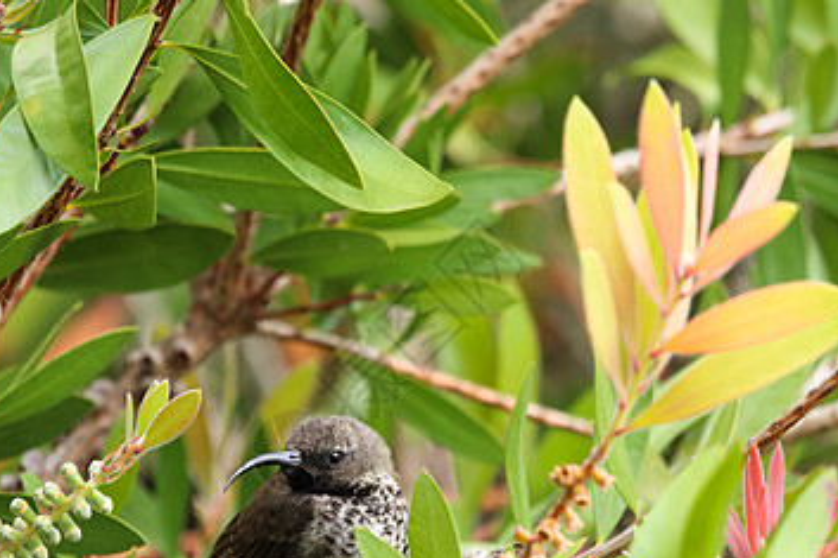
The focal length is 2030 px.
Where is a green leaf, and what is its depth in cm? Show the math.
Location: (357, 138)
Endpoints: (183, 48), (433, 203)
Span in pixels = sqrt((433 - 183)^2 + (203 - 48)^2) = 294 px
Actual span ≈ 7.1 cm
Depth = focal length * actual span / span in pixels = 2030 * 7.1 / 294 = 49.0 cm
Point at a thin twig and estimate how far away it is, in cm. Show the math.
Location: (423, 373)
Endpoints: (259, 321), (592, 430)
Span in pixels = sqrt((592 - 259)^2 + (430 - 321)^2) = 350 px
Actual span ≈ 12.1 cm
Depth = focal length * actual span / span in pixels = 2030 * 12.1 / 350 = 70.2 cm
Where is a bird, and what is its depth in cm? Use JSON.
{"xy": [300, 535], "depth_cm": 67.0}
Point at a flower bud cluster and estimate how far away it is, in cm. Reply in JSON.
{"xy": [1, 547], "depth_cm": 46.9}
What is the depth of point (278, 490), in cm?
67.7
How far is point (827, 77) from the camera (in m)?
0.745
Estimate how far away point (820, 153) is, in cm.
75.1
